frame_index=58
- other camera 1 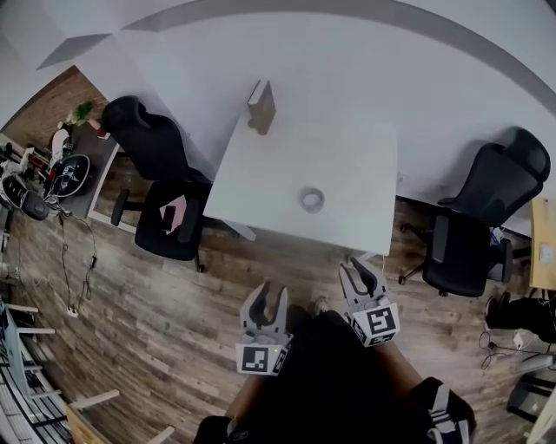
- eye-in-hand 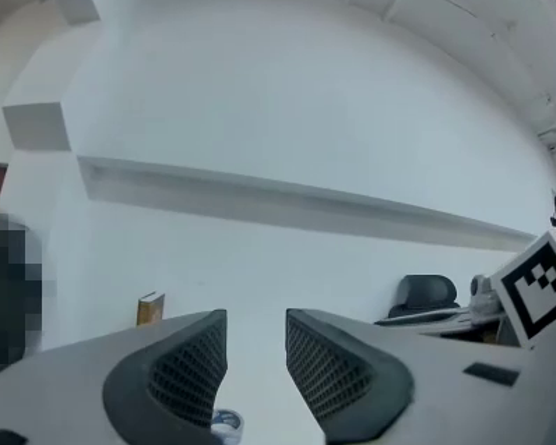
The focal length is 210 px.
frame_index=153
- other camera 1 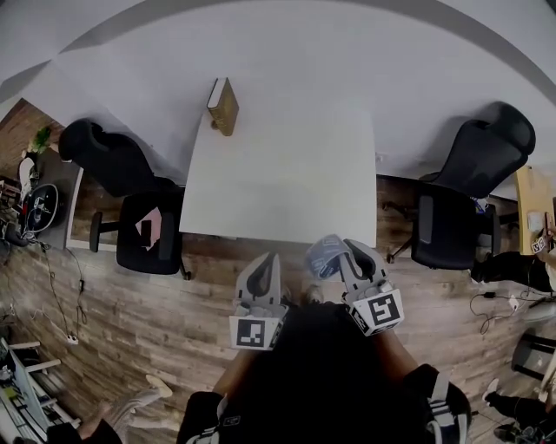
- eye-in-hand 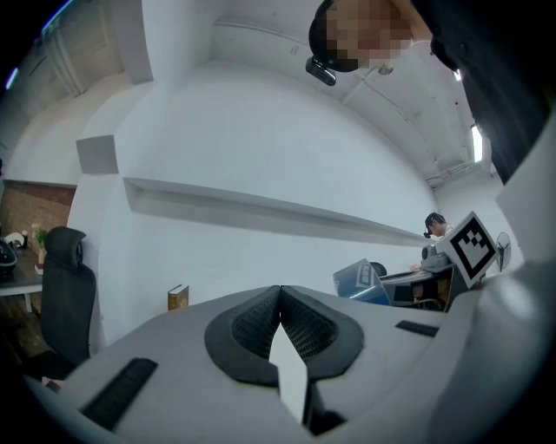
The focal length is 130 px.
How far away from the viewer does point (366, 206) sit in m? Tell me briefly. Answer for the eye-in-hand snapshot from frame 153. Roughly 0.899m.
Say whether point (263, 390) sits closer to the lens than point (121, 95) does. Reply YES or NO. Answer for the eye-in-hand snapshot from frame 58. NO.
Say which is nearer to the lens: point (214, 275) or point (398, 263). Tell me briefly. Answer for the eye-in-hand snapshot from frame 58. Point (214, 275) is closest.
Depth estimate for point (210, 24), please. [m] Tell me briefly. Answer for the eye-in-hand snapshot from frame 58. I'd say 0.795m.
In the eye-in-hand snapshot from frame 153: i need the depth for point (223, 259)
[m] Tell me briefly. About 0.660m.
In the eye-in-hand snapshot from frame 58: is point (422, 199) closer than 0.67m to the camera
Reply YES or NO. NO.
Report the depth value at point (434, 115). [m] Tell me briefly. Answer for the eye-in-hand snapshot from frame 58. Close to 1.064m.
